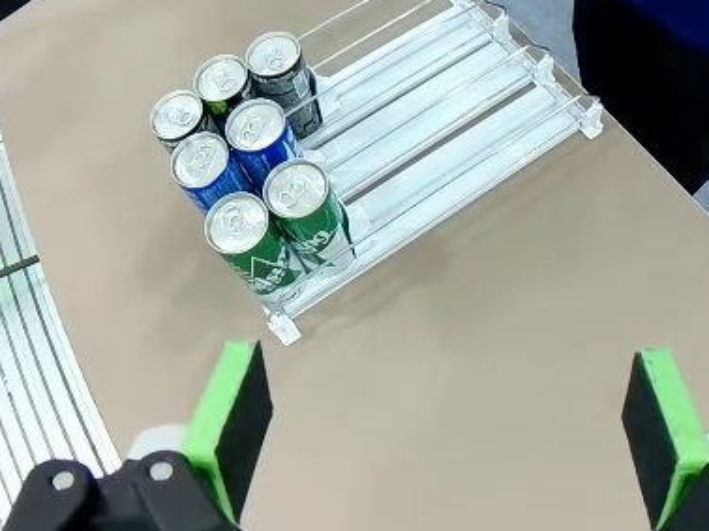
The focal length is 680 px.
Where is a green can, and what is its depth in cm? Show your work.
Pixel: (310, 214)
Edges: (283, 231), (338, 202)
Apparent span = sqrt((338 - 283)**2 + (231 - 202)**2) = 62 px
Actual span ~ 4.9 cm
Distance from the camera = focal length * actual span / apparent span = 680 * 4.9 / 62 = 53.7 cm
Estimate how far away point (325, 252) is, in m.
0.569
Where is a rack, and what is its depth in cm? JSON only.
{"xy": [439, 96], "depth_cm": 70.6}
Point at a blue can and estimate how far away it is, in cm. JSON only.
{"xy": [205, 167], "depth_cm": 52.3}
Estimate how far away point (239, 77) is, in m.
0.588
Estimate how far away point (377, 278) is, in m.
0.618
